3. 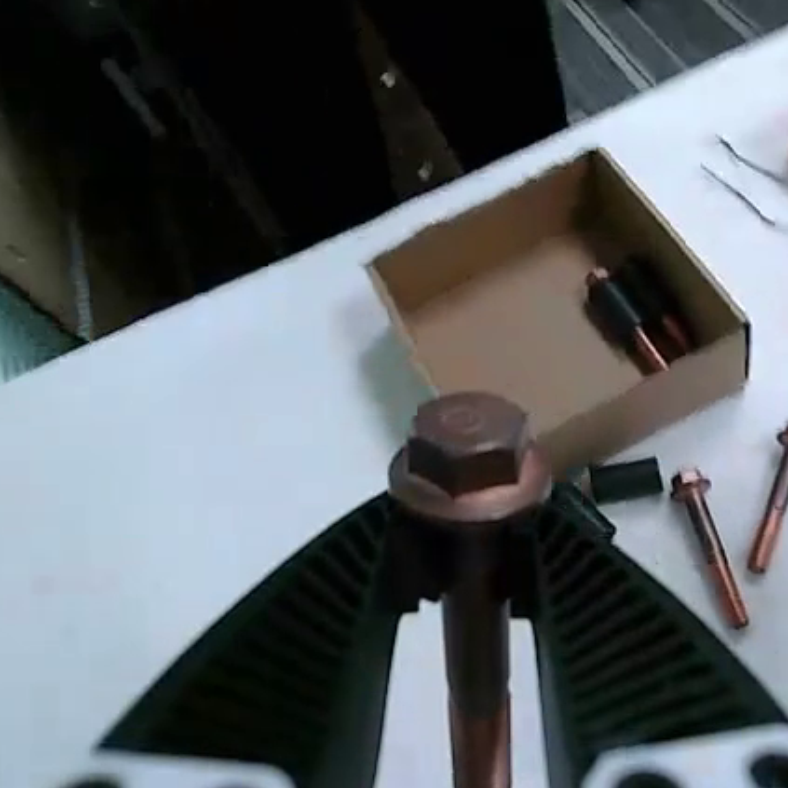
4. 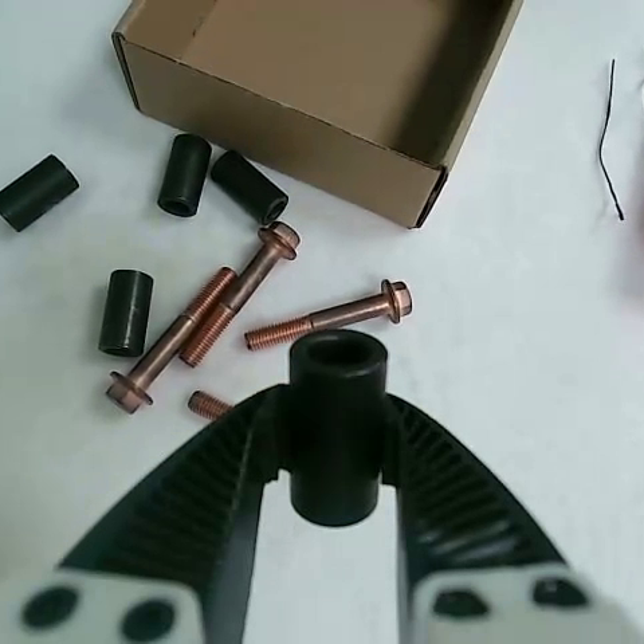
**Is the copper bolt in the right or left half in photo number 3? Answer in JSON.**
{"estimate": "right"}

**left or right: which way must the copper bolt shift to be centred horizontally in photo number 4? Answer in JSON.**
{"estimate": "right"}

